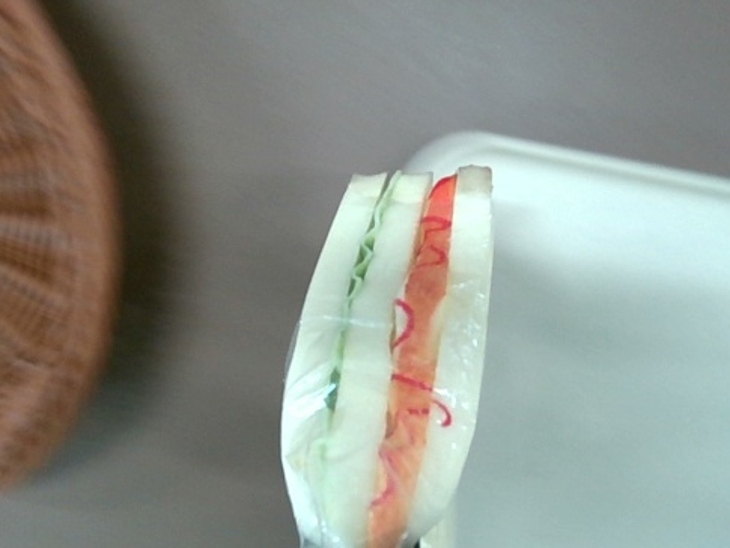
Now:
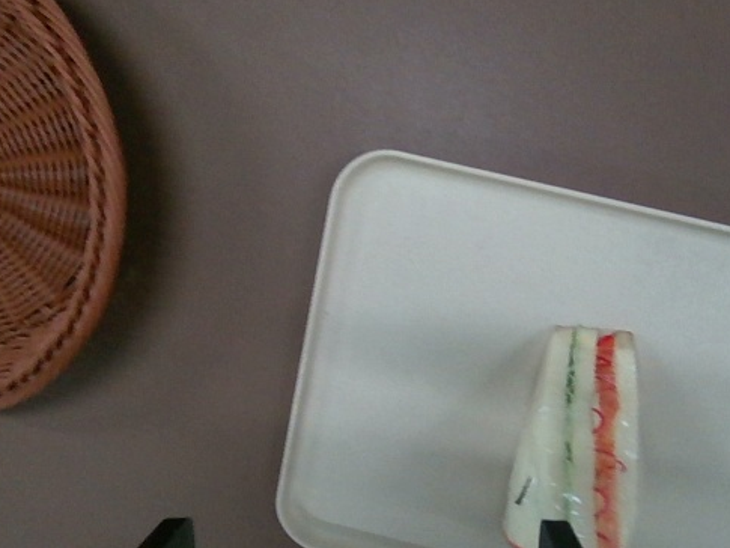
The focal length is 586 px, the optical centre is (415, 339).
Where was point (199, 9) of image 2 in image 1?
out of view
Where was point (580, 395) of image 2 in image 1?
moved
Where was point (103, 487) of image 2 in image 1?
out of view
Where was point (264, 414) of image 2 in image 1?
hidden
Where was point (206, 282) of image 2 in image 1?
[227, 318]
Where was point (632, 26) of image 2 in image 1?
out of view
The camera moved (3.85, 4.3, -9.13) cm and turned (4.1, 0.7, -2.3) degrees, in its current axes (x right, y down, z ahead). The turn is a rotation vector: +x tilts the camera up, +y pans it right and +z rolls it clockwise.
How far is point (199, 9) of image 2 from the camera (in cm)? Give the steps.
Same point in image 1: out of view, so can't triangulate
Estimated depth ≈ 34.0 cm
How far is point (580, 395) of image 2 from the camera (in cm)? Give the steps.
Same point in image 1: it moved, so can't triangulate
Estimated depth ≈ 32.3 cm
